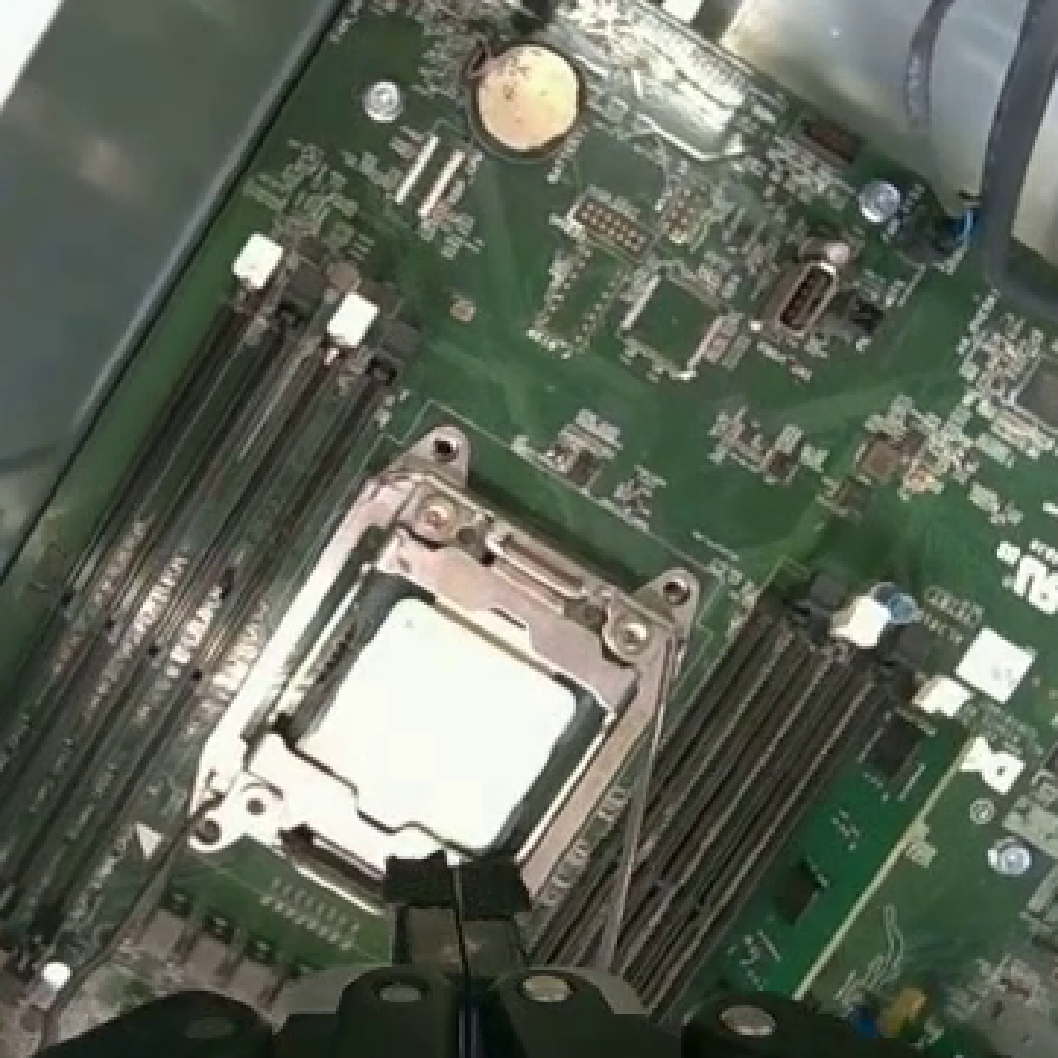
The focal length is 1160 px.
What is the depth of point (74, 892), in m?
0.245
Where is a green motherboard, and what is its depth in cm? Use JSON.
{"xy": [682, 311], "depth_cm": 23.5}
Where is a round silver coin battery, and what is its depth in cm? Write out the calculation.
Pixel: (521, 100)
Edges: (527, 45), (527, 153)
Size in pixels = 153 − 45 = 108 px
Real size ≈ 2.1 cm
Distance = focal length × real size / size in pixels = 1160 × 2.1 / 108 = 22.6 cm
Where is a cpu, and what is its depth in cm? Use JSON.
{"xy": [434, 726], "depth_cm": 23.5}
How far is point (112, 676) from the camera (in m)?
0.240
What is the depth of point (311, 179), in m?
0.232
